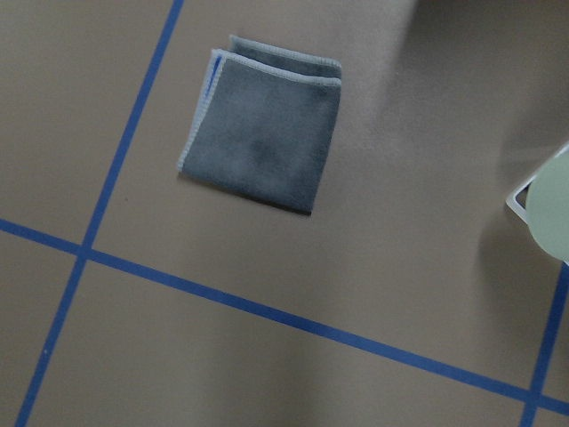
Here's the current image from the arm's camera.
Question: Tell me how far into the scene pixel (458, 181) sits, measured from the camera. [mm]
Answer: 369 millimetres.

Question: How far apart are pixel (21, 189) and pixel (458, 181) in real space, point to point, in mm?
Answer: Close to 416 millimetres.

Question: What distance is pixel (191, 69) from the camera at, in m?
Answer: Close to 0.406 metres.

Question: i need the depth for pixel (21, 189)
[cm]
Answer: Somewhere near 40.3 centimetres.

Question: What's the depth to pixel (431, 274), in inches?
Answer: I'd estimate 14.2 inches.

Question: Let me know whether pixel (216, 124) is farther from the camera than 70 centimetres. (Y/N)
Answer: N

